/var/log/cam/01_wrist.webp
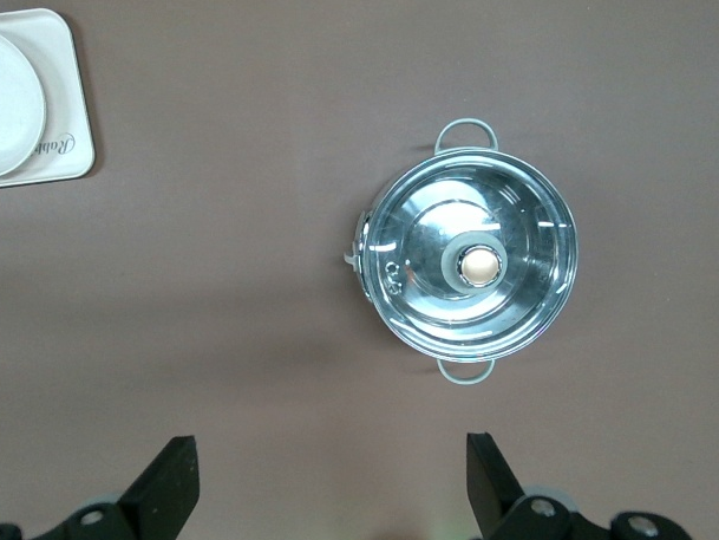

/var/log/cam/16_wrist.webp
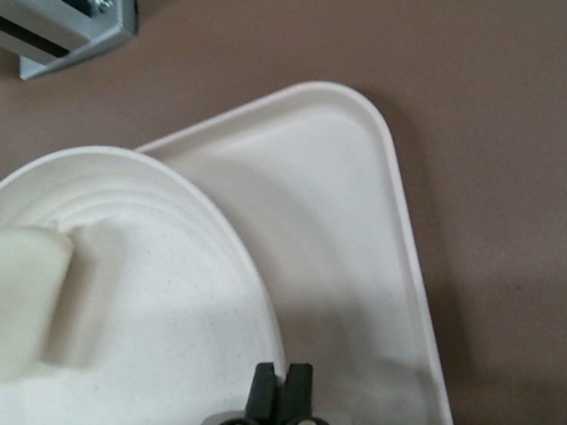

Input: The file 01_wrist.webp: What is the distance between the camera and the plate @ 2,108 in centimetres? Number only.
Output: 63.0
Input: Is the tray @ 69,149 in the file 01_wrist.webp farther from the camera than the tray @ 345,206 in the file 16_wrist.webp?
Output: Yes
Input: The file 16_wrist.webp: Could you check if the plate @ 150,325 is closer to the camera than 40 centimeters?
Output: Yes
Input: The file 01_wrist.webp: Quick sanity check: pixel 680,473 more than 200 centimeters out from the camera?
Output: No
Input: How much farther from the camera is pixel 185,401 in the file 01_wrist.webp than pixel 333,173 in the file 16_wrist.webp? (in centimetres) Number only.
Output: 50.1
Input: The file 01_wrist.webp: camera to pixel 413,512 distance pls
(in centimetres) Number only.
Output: 69.5
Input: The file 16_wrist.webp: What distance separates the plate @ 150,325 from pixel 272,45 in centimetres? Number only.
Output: 13.1
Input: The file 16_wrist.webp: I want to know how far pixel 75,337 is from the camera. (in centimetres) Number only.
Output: 22.1
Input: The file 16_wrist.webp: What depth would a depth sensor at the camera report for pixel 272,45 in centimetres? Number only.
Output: 21.4
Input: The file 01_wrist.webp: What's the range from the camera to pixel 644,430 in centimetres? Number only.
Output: 66.4
